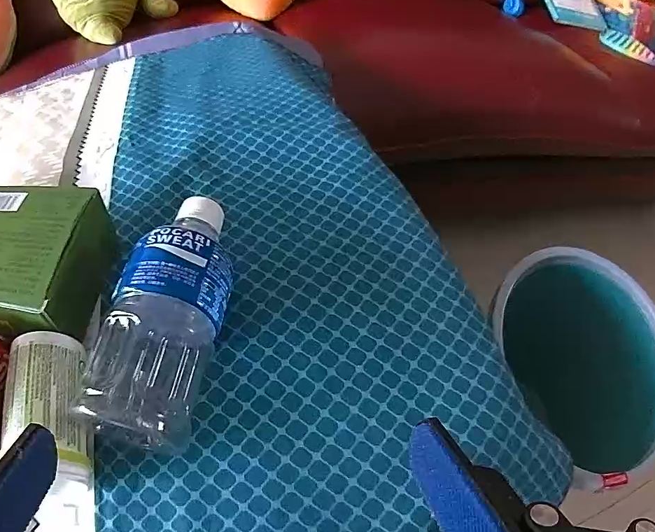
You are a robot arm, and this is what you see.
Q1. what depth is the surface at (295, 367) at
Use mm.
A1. approximately 240mm

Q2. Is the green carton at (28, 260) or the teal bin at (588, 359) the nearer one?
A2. the green carton

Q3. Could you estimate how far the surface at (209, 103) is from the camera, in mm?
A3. approximately 411mm

